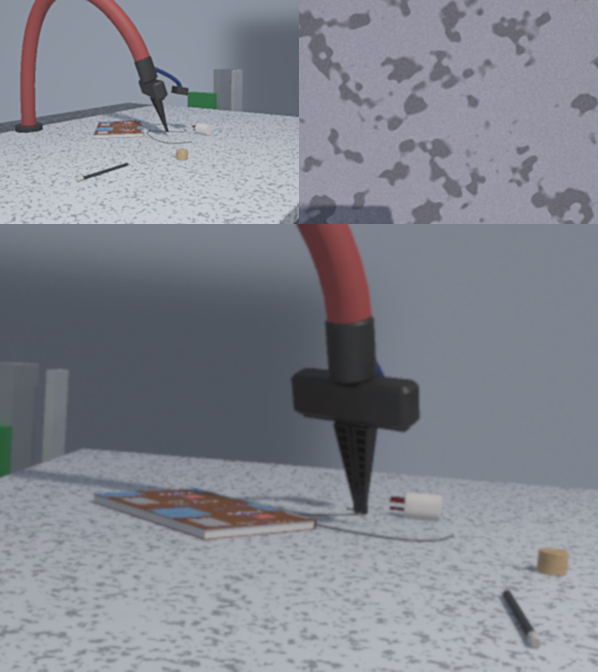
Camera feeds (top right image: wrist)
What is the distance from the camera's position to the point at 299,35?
11.4cm

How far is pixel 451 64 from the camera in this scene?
121 mm

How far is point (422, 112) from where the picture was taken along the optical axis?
121mm

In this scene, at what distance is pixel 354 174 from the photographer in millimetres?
119
